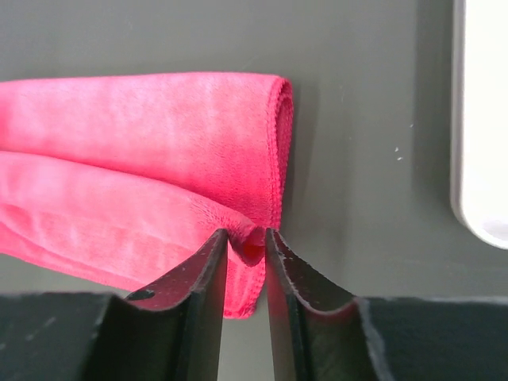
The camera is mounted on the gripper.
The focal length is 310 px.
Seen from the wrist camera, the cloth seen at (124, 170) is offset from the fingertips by 9.1 centimetres left.
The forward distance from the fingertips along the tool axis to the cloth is 7.8 centimetres.
